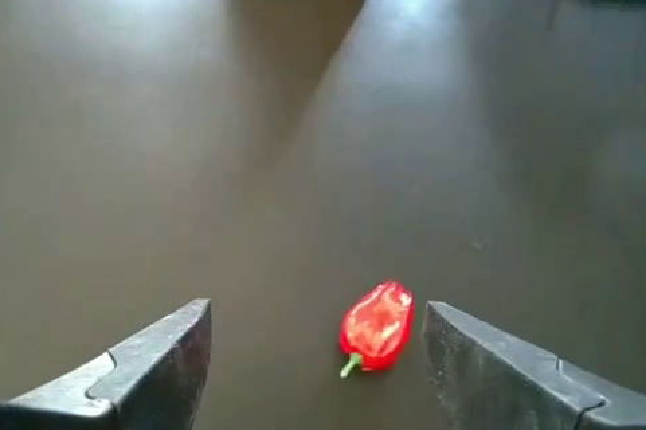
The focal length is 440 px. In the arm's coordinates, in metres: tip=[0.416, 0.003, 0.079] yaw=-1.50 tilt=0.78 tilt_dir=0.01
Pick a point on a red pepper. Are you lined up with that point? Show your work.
Red pepper: pixel (378, 319)
Spot straight below the gripper: (292, 371)
Offset right in the picture ≈ 0.034 m
Offset up in the picture ≈ 0.019 m
Picture right, in the arm's axes = (cos(yaw), sin(yaw)) = (cos(-1.50), sin(-1.50)) = (0.071, -0.997)
Picture up, in the arm's axes = (-sin(yaw), cos(yaw)) = (0.997, 0.071)
Move = offset right · picture right + offset up · picture up = 0.034 · (0.071, -0.997) + 0.019 · (0.997, 0.071) = (0.021, -0.033) m
Target = tip + move = (0.416, 0.003) + (0.021, -0.033) = (0.437, -0.030) m
Length of the move = √(0.021² + (-0.033)²) = 0.039 m
Lined up (within 0.02 m)? 0.039 ≥ 0.02, so no
